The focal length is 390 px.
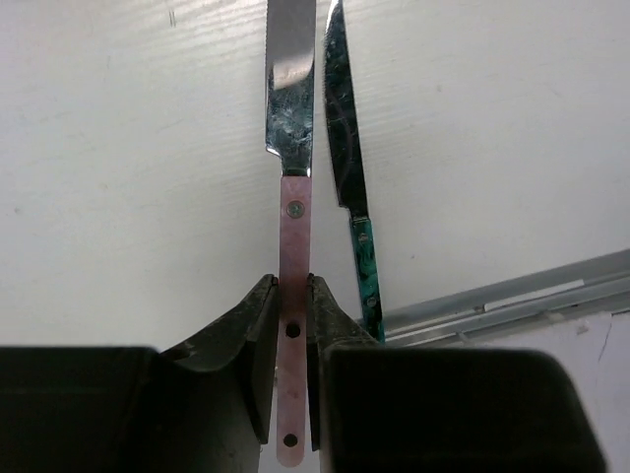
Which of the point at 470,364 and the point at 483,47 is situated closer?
the point at 470,364

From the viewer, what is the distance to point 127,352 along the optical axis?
3.6 cm

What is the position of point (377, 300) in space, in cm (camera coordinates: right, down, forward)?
(4.7, 4.0, 25.8)

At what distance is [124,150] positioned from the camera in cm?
21.5

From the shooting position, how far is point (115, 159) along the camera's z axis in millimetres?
216

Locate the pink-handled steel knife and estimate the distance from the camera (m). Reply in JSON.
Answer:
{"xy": [295, 212], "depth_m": 0.140}

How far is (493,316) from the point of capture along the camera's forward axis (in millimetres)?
276

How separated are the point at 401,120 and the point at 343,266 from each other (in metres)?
0.10

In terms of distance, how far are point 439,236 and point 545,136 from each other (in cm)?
8.3

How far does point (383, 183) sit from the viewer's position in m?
0.23

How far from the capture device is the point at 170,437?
0.05 meters

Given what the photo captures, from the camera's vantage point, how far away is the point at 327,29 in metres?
0.20

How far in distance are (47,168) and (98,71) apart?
63 millimetres

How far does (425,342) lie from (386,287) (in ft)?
0.19

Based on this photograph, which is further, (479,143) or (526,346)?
(526,346)

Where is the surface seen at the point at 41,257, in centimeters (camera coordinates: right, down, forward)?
(-16.5, 1.1, 23.7)

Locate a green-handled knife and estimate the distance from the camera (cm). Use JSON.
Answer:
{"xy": [341, 128], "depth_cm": 21.5}

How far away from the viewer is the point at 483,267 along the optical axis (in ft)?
0.84

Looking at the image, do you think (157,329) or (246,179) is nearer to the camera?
(246,179)
